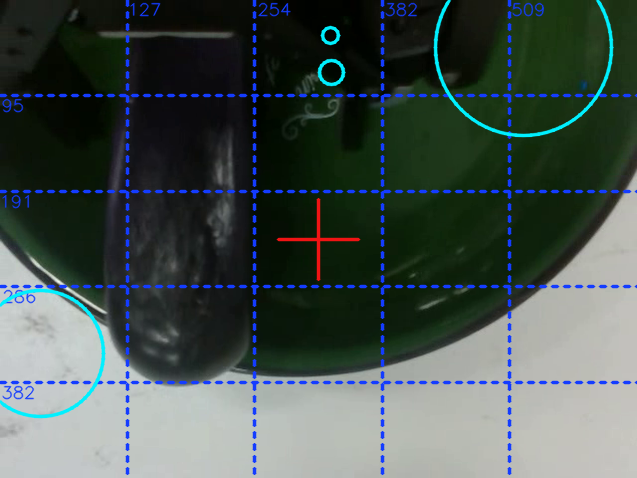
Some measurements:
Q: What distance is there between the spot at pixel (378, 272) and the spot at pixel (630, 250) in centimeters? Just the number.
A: 10.0
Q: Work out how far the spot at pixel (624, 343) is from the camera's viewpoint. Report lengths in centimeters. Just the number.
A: 23.7
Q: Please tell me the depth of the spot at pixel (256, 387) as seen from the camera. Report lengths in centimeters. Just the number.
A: 22.8
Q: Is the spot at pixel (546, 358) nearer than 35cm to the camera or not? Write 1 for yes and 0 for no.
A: 1
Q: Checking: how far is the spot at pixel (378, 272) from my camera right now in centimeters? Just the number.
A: 21.4
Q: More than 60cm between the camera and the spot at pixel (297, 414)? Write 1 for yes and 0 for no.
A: 0
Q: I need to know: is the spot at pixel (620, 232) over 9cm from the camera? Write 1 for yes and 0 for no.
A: 1
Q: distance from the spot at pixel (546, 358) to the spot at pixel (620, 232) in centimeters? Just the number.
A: 5.6
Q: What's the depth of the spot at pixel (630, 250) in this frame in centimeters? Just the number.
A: 23.3
